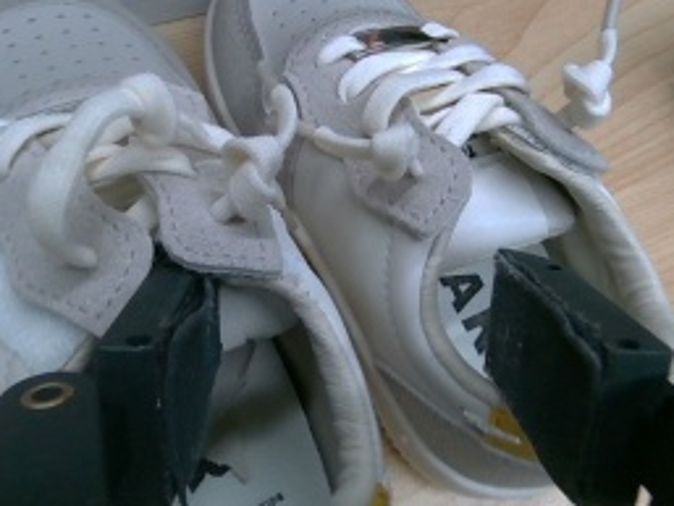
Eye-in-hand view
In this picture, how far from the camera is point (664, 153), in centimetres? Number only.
21.3

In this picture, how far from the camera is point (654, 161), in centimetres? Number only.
21.0

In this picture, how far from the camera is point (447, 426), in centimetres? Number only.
10.7

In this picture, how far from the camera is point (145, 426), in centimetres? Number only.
6.5

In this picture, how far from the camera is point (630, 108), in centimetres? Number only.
21.7

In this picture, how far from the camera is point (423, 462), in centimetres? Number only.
13.3

